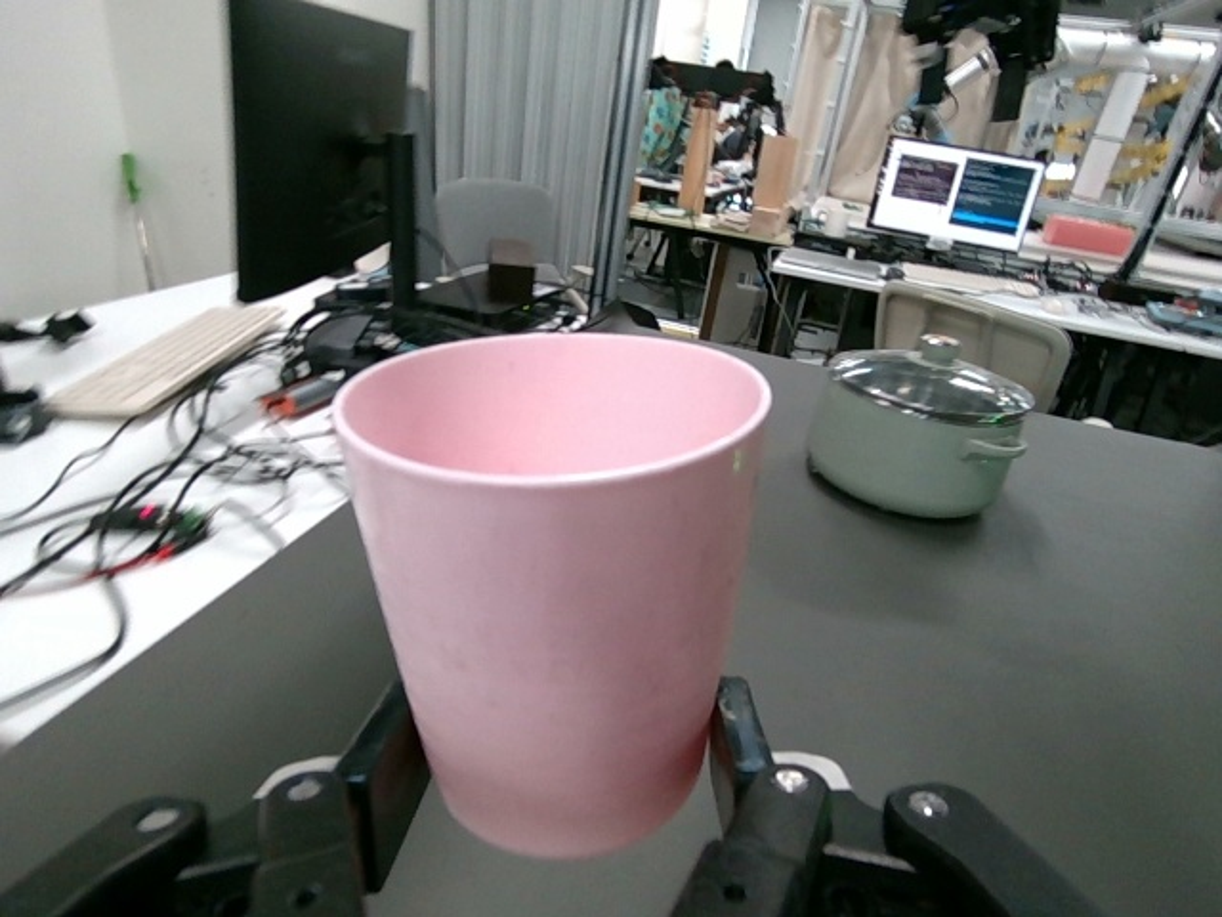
(1) After spinning the image a half circle, would the pot seen at (x=919, y=428) lie left or right of centre?
Solution: Left
(2) If a short strip of tape had to go all the way around its width, which is it less likely to reach around, the pot seen at (x=919, y=428) or the pink cup?
Solution: The pot
(3) Suppose the pot seen at (x=919, y=428) exactly fills one box and the pink cup exactly fills another. Which box holds the pink cup, the bigger box or the smaller box?
Solution: The smaller box
(4) If you kept only the pixel columns with index above width / 2, would the pot seen at (x=919, y=428) still be visible?
Solution: Yes
